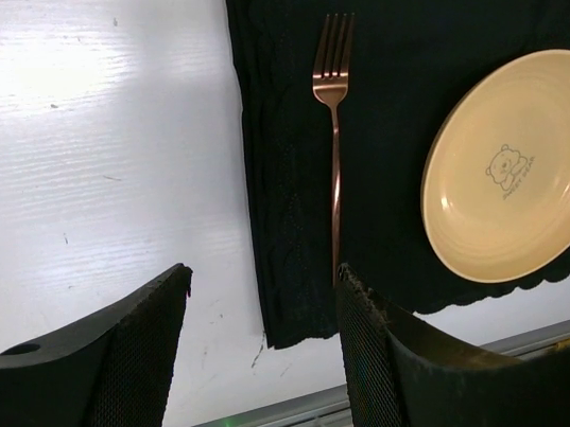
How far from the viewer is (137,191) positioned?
0.953 ft

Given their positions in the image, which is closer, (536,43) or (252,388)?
(536,43)

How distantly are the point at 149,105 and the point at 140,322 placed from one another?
0.682ft

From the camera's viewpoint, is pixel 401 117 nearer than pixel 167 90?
No

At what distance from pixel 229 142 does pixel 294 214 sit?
7.5 centimetres

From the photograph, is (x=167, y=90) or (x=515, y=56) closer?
(x=167, y=90)

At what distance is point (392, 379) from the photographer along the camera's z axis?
0.07m

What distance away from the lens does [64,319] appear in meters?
0.31

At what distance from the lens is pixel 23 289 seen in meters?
0.29

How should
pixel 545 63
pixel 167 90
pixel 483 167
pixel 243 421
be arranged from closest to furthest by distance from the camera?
1. pixel 167 90
2. pixel 545 63
3. pixel 483 167
4. pixel 243 421

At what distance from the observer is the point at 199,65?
0.898ft

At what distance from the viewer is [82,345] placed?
0.249 ft

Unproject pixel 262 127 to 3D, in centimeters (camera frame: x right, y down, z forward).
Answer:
(-1.6, -6.0, 29.2)

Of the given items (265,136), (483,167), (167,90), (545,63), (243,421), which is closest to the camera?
(167,90)

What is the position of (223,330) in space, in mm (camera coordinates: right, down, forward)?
(-53, 100, 353)

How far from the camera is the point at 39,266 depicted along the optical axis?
0.29 metres

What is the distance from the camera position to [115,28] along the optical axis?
25.3 centimetres

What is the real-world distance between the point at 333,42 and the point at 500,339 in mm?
376

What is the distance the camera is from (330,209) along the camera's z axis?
1.095ft

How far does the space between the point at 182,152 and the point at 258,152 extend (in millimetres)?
53

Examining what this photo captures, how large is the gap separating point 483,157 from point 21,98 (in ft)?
1.14

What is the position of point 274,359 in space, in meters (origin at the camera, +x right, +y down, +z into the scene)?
(-0.010, 0.135, 0.380)

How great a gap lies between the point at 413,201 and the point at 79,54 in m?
0.27
